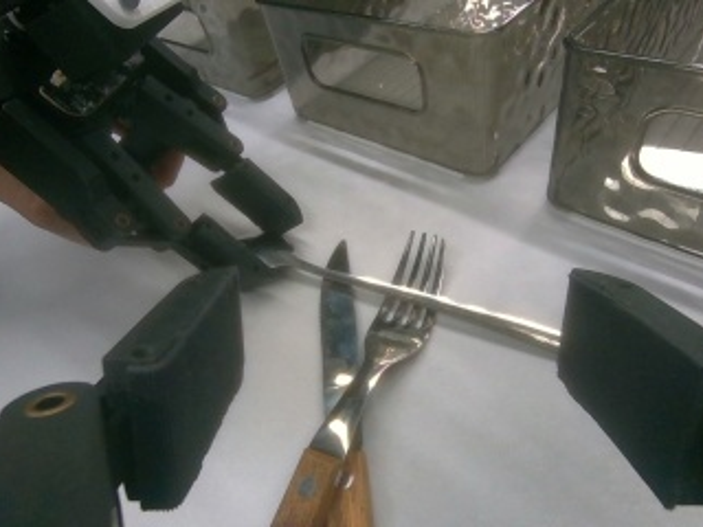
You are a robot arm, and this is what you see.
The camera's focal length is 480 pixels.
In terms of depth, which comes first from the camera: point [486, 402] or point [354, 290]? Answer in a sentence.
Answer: Of the two, point [486, 402] and point [354, 290], the one nearest the camera is point [486, 402].
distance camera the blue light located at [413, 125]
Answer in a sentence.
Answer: I can't spot any blue light.
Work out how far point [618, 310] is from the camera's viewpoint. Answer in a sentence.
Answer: As far as I can tell, point [618, 310] is 8.1 cm from the camera.
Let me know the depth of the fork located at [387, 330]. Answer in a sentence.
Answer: The camera depth at the fork located at [387, 330] is 19.5 cm.
